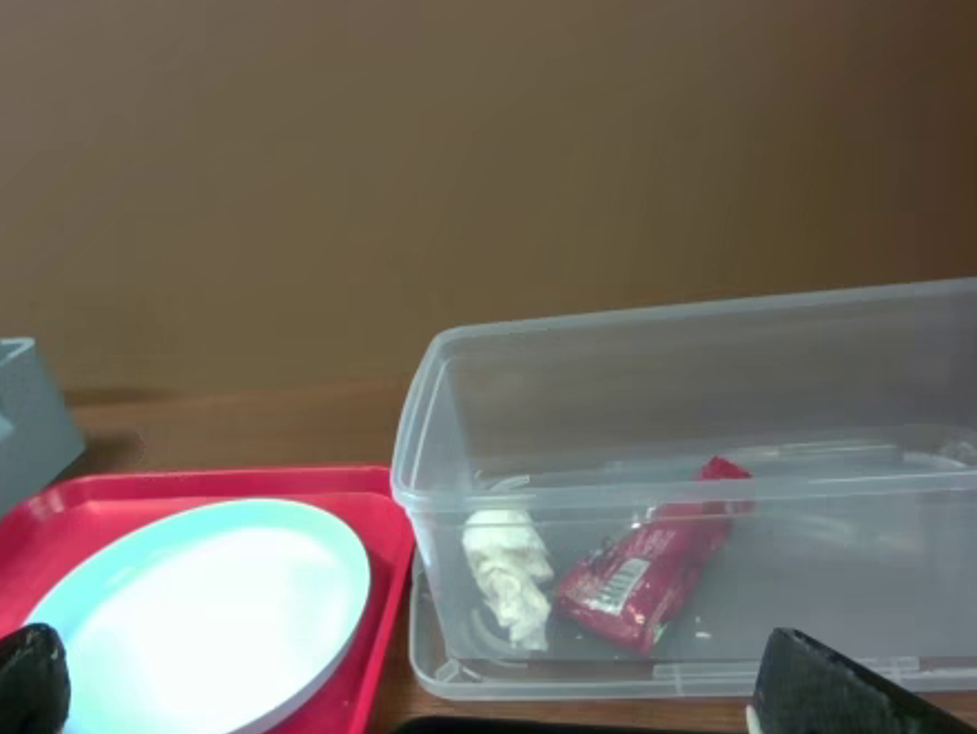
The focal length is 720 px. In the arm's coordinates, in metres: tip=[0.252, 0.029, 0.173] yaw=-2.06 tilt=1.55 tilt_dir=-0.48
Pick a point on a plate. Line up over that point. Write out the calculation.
Plate: pixel (198, 622)
Going straight down, the gripper lands: below the image
Offset right in the image ≈ -0.146 m
Offset up in the image ≈ 0.223 m
Image right, in the arm's axes = (cos(yaw), sin(yaw)) = (cos(-2.06), sin(-2.06)) = (-0.470, -0.883)
Image up, in the arm's axes = (-sin(yaw), cos(yaw)) = (0.883, -0.470)
Move = offset right × image right + offset up × image up = -0.146 × (-0.470, -0.883) + 0.223 × (0.883, -0.470) = (0.266, 0.024) m
New position = tip + move = (0.252, 0.029) + (0.266, 0.024) = (0.518, 0.053) m
Distance to move = √(0.266² + 0.024²) = 0.267 m
Lined up before the move (within 0.02 m)? 0.267 ≥ 0.02, so no
